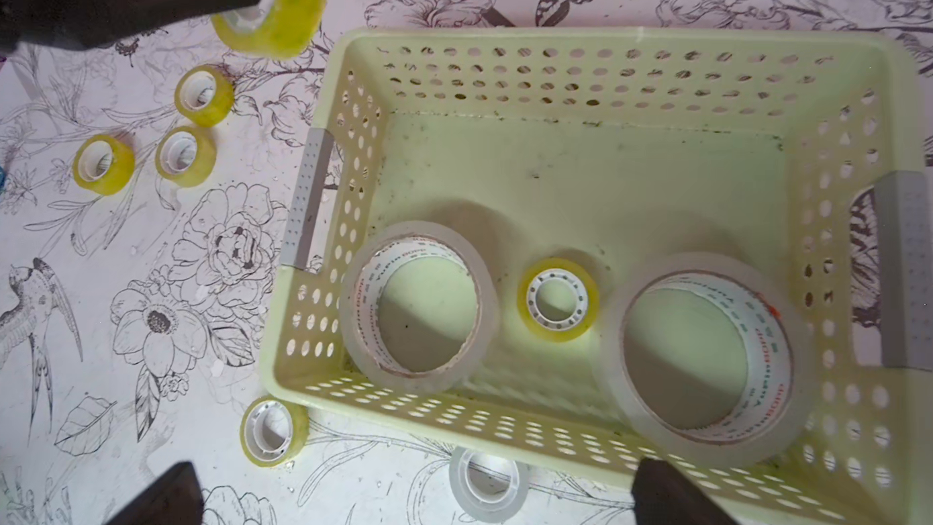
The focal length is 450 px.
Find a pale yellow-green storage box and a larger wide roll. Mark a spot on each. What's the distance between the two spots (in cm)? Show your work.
Pale yellow-green storage box: at (629, 146), depth ≈ 31.1 cm
Larger wide roll: at (760, 428), depth ≈ 22.0 cm
Offset in the image plane ≈ 14.6 cm
Depth offset = 31.1 − 22.0 = 9.1 cm
Total distance = √(offset in the image plane² + depth offset²) = √(14.6² + 9.1²) = 17.2 cm
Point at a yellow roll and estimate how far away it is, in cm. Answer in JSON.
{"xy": [106, 160], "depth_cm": 42.1}
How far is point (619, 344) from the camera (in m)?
0.24
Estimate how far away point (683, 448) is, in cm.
22.4
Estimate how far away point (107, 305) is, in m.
0.38
